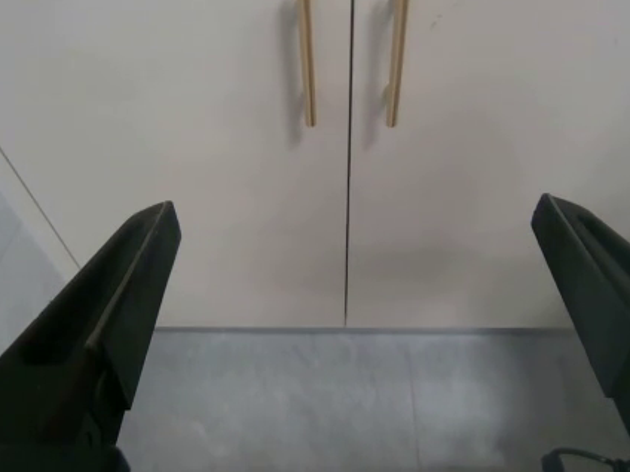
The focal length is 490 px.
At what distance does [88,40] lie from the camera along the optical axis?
41.4 centimetres

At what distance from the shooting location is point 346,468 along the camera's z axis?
75.1cm

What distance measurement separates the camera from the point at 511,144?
50.7 cm

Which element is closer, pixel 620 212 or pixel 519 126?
pixel 519 126

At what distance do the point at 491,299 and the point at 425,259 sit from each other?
0.157 meters

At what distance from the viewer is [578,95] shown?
1.510 feet

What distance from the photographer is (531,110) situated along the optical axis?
1.553 ft

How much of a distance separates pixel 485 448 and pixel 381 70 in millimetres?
627

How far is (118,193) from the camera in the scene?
21.91 inches

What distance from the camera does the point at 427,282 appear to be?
702mm

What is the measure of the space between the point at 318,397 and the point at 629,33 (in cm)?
66.7

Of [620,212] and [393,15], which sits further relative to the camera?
[620,212]

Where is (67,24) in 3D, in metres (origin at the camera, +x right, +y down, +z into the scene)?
(-0.207, -0.177, 0.403)

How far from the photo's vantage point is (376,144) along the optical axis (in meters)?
0.505

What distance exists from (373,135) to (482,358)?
0.549 metres

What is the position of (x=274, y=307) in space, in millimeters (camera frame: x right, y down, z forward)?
(-64, 111, 748)

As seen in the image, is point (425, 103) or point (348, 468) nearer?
point (425, 103)

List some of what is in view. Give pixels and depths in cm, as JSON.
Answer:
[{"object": "cupboard doors", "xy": [220, 186], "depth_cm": 55.0}]
